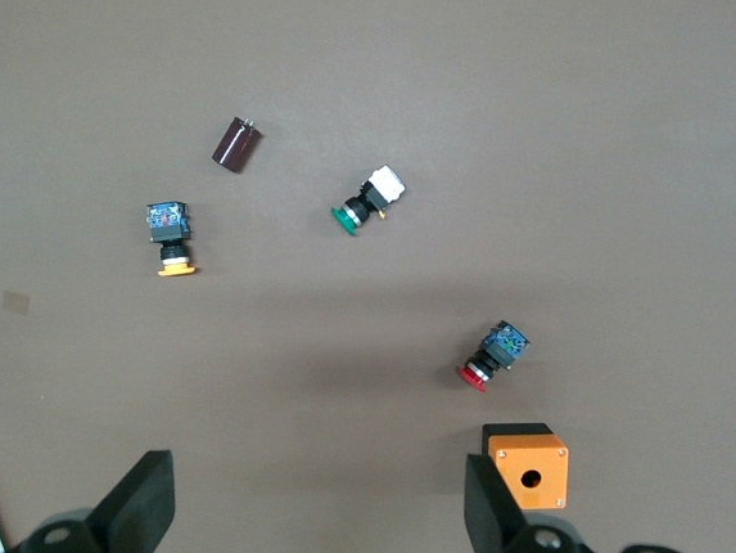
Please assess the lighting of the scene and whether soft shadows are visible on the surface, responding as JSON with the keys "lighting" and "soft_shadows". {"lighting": "diffuse", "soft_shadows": true}
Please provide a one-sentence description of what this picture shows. The picture shows a plain grey surface holding three push-button switches with differently coloured caps, a dark cylindrical component and an orange and black box, with dark gripper fingers visible at the bottom edge.
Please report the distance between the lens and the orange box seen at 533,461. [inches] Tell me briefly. In this image, the depth of the orange box seen at 533,461 is roughly 21.0 inches.
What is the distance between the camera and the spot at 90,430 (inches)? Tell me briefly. Seen from the camera, the spot at 90,430 lies at a depth of 23.0 inches.
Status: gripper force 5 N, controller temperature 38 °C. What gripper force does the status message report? The gripper force is 5 N.
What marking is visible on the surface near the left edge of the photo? There is a small tan, roughly rectangular patch on the grey surface.
